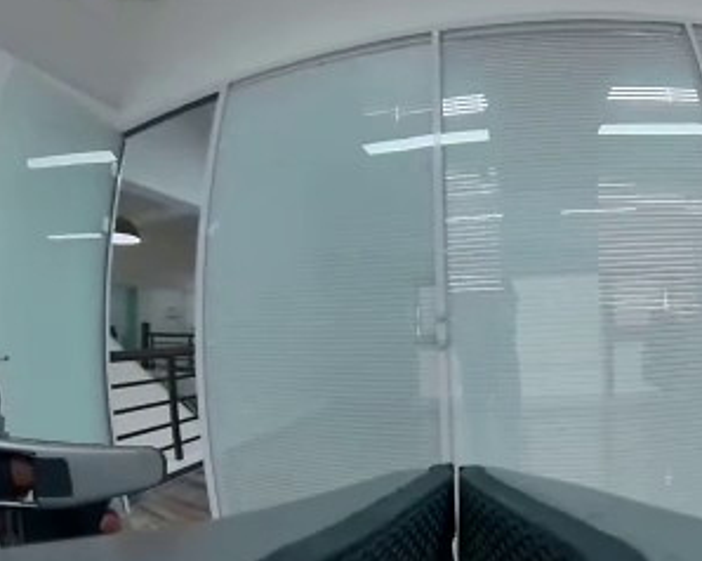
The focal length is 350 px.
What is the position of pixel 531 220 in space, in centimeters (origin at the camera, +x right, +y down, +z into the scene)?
(58.7, -20.7, 106.4)

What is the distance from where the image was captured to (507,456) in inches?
40.28

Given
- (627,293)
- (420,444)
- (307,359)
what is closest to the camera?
(627,293)

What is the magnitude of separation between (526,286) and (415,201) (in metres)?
0.492

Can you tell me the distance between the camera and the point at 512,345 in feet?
3.457

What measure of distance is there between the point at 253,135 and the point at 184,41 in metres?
1.096

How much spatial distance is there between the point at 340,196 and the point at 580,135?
91.4 centimetres

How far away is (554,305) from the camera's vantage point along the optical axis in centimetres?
100.5

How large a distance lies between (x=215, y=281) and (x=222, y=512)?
3.447ft

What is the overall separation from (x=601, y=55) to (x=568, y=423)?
53.97 inches

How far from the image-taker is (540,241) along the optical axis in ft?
3.426

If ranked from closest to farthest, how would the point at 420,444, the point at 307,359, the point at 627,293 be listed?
the point at 627,293, the point at 420,444, the point at 307,359

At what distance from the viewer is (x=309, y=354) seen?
1363 mm

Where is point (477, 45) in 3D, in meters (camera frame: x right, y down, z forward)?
(0.450, -0.947, 1.211)

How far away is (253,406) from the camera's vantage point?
1.457 metres

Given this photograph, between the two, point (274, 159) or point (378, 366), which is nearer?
point (378, 366)

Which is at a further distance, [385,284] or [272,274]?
[272,274]

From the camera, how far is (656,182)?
88.0 centimetres

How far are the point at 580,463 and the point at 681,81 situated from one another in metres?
1.459

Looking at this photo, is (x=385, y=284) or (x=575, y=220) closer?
(x=575, y=220)

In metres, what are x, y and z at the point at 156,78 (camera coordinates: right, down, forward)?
(-1.264, -1.225, 2.059)

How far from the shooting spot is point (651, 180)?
2.915 feet

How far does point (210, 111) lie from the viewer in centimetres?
181.3
